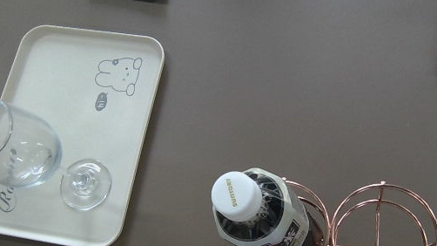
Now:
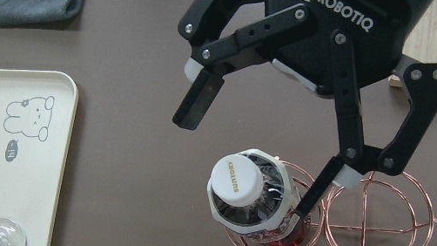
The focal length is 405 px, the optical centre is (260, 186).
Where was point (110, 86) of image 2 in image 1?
[192, 54]
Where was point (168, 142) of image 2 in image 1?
[241, 105]
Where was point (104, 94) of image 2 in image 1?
[187, 60]
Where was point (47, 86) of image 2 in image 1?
[136, 49]
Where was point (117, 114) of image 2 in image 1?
[197, 78]
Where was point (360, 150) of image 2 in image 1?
moved
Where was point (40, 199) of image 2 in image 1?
[125, 145]
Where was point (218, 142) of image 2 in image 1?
[285, 108]
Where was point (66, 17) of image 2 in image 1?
out of view
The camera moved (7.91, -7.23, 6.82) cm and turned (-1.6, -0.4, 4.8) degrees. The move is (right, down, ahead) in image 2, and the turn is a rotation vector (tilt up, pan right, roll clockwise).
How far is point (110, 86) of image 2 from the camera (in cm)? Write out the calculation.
Match in image 1: (192, 54)
Lens distortion: small
With the camera's turn undone = (192, 54) rotated by (1.6, 0.4, -4.8) degrees = (183, 48)
Parallax in x = 183 − 110 = 73 px
Pixels from centre = 183 − 260 = -77 px
Depth = (focal length × move right − pixels from centre × move ahead) / parallax = (405 × 7.91 − (-77) × 6.82) / 73 = (3203.55 − (-525.14)) / 73 = 3728.69 / 73 = 51.1 cm
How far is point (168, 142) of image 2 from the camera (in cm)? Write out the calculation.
Match in image 1: (241, 105)
Lens distortion: small
With the camera's turn undone = (241, 105) rotated by (1.6, 0.4, -4.8) degrees = (237, 95)
Parallax in x = 237 − 168 = 69 px
Pixels from centre = 237 − 260 = -23 px
Depth = (focal length × move right − pixels from centre × move ahead) / parallax = (405 × 7.91 − (-23) × 6.82) / 69 = (3203.55 − (-156.86)) / 69 = 3360.41 / 69 = 48.7 cm
